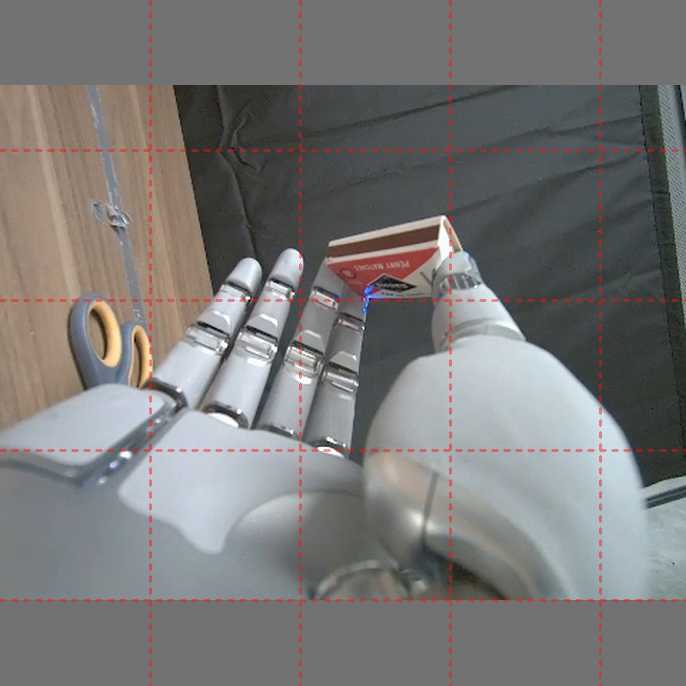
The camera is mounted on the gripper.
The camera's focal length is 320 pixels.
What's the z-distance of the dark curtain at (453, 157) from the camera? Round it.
Looks like 24 in.
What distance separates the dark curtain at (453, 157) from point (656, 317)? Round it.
Approximately 19 in.
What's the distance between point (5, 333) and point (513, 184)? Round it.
Around 28 in, point to point.
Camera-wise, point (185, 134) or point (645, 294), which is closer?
Should be point (185, 134).
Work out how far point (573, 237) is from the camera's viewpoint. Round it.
About 25 in.
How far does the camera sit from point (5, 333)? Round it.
Depth: 6 in.
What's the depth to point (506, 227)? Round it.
Roughly 24 in from the viewpoint.
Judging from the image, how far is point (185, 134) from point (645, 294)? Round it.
35 in or so.
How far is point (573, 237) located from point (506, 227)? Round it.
My estimate is 5 in.
